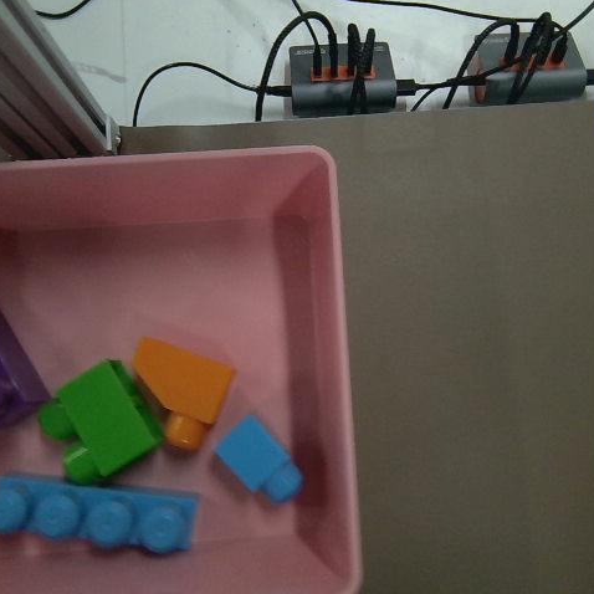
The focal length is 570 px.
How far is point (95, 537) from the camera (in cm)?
34.7
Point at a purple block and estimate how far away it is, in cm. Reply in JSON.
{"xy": [0, 385], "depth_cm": 34.1}
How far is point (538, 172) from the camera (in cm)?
42.7
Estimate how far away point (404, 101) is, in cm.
53.1
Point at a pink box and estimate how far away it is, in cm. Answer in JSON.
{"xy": [206, 252], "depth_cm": 40.8}
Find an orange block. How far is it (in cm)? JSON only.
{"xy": [190, 383], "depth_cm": 36.6}
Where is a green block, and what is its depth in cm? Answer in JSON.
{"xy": [102, 408], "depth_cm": 36.3}
